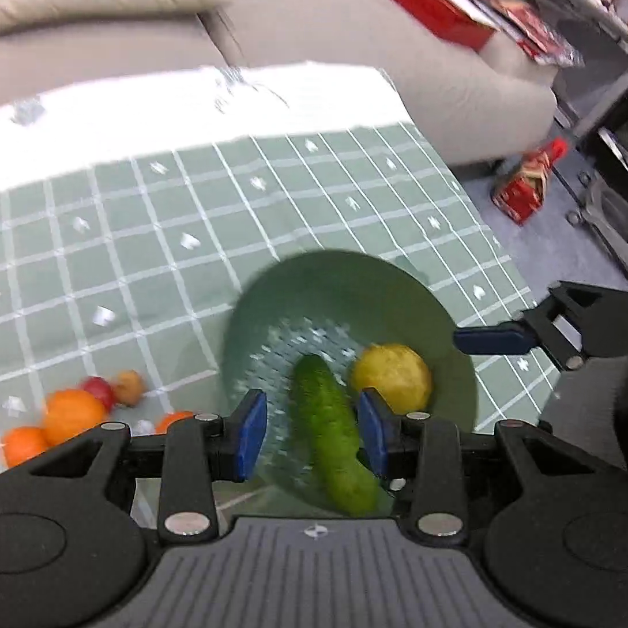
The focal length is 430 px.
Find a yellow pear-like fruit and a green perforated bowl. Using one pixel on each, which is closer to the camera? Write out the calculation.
Yellow pear-like fruit: at (391, 375), depth ≈ 31.4 cm
Green perforated bowl: at (394, 297), depth ≈ 34.9 cm
Depths: 31.4 < 34.9
Closer: yellow pear-like fruit
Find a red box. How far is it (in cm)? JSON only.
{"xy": [526, 181], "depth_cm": 117.4}
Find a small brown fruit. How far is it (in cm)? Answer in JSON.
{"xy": [130, 384], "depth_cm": 28.3}
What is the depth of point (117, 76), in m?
0.463
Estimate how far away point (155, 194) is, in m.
0.392
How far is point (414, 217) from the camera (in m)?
0.495
